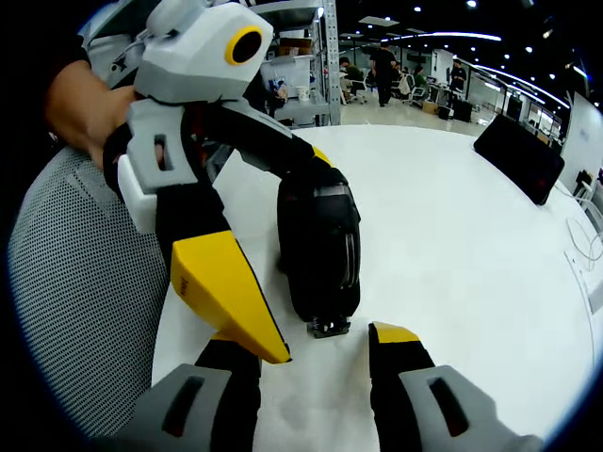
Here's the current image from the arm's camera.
Prompt: Is the point at (343,199) more distant from the camera than 200 mm? Yes or no?
Response: No.

Prompt: Going by depth from the camera, is the small metal blade hook at (328,328) the nearer one relative to the point at (479,248)? Yes or no?
Response: Yes.

Prompt: Does the point at (244,241) lie beyond 330 mm of the camera? Yes or no?
Response: No.

